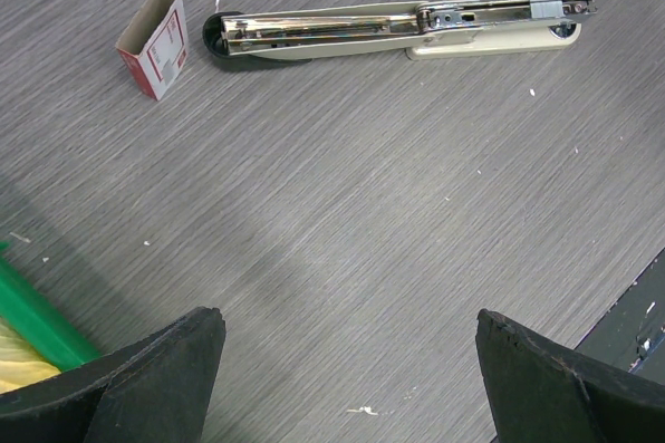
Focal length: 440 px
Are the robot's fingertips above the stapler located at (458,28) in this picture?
No
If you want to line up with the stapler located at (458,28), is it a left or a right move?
Right
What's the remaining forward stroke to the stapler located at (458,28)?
231 mm
